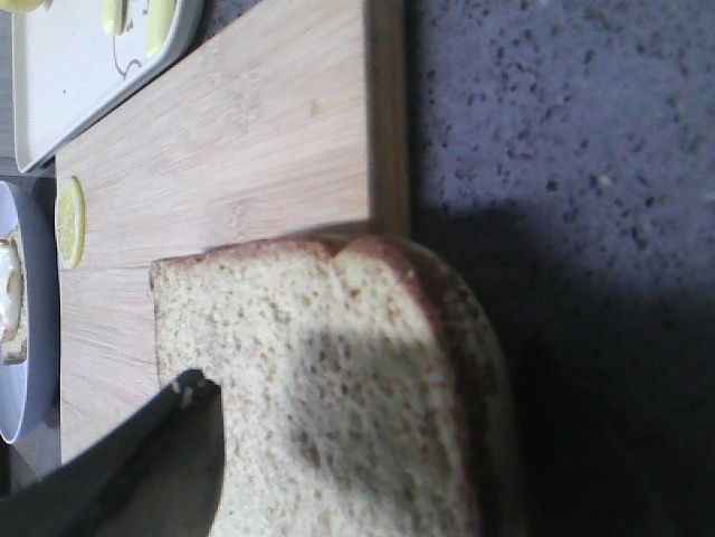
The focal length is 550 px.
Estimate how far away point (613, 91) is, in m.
0.116
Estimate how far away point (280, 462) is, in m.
0.148
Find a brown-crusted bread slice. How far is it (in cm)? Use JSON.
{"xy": [336, 357], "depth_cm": 12.9}
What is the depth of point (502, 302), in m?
0.135
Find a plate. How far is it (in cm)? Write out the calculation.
Location: (28, 383)
Edge pixels: (29, 194), (29, 431)
Apparent size = 431 − 194 = 237 px
Physical size ≈ 19.3 cm
Depth = focal length × physical size / apparent size = 550 × 19.3 / 237 = 44.8 cm
